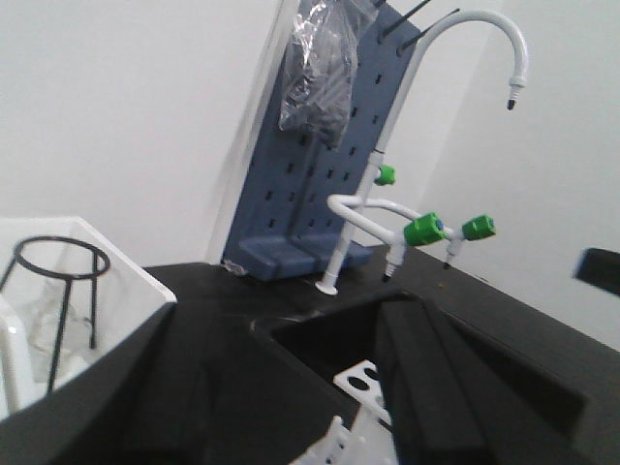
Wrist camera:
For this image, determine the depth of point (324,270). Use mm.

963 mm

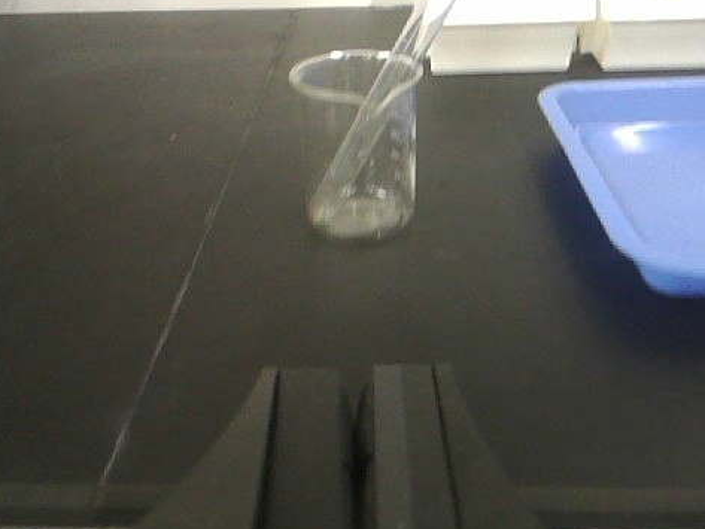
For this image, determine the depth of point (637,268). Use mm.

412 mm

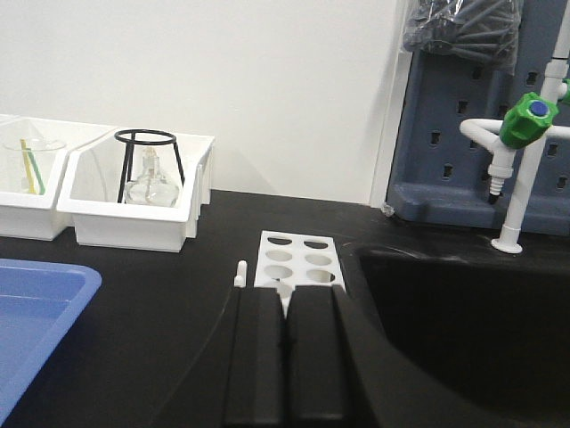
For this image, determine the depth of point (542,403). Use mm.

696 mm

